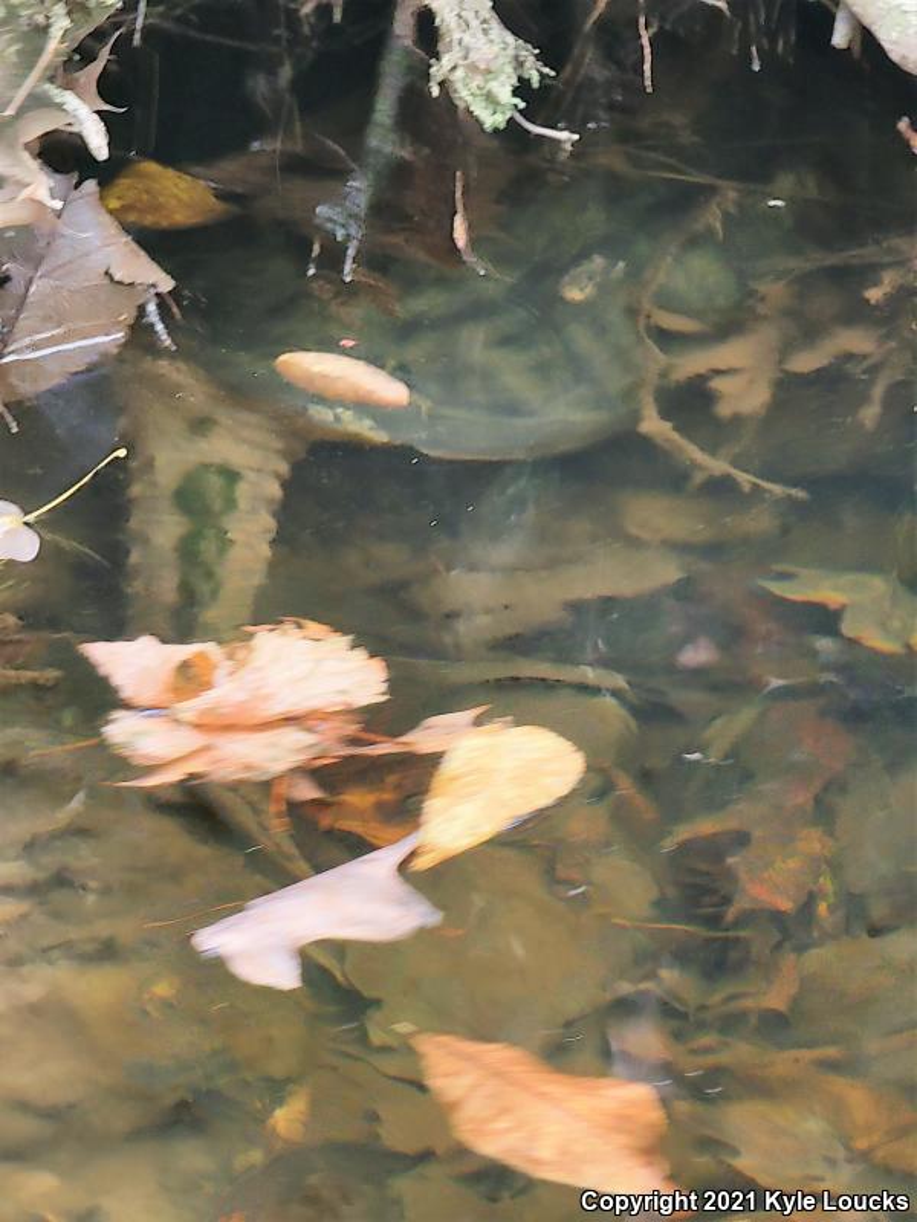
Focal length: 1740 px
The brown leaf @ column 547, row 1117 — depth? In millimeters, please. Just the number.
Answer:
538
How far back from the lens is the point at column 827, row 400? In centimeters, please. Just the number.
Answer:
75.7
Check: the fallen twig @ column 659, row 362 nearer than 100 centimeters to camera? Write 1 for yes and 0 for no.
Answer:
1
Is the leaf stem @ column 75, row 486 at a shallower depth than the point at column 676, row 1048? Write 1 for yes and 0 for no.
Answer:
0
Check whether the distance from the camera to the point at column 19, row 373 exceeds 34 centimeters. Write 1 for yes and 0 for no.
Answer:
1
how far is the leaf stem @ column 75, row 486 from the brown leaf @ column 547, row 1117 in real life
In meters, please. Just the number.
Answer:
0.329
